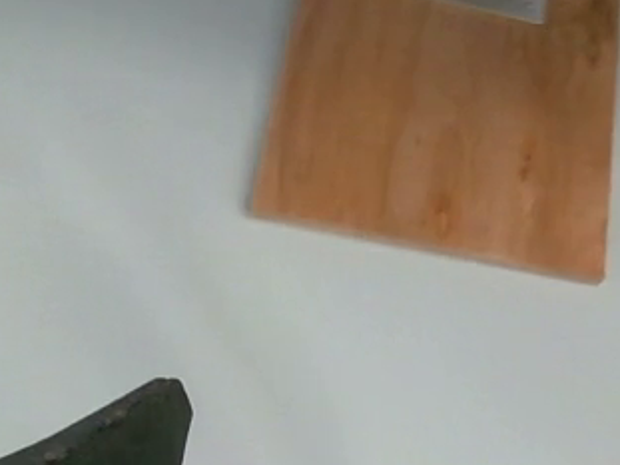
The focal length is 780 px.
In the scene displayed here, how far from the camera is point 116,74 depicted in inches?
19.10

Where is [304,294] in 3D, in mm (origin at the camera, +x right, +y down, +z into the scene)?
(-3, 36, 450)

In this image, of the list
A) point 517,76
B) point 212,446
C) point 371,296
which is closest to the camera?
point 212,446

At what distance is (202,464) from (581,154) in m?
0.297

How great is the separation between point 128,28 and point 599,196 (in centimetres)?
30.6

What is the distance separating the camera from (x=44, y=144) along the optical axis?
1.532 feet

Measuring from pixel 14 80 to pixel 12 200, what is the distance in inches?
2.86

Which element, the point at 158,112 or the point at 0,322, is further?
the point at 158,112

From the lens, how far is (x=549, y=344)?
0.452 m

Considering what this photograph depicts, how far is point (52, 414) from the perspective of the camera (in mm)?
420

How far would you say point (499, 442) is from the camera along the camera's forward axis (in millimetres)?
431

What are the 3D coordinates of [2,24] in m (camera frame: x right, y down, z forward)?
(-0.175, -0.119, 0.490)

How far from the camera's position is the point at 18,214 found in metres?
0.453

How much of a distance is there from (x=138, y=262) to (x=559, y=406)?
0.256 metres

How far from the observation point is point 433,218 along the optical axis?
461mm

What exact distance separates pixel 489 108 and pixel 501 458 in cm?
21.6

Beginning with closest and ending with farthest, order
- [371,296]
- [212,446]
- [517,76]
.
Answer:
[212,446], [371,296], [517,76]

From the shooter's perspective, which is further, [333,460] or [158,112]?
[158,112]

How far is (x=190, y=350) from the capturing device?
43.6 cm

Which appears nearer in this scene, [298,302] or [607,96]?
[298,302]

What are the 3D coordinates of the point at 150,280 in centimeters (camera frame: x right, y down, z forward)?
(-8.7, 2.7, 44.6)

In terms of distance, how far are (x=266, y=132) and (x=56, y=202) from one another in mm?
123

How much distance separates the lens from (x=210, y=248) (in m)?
0.455
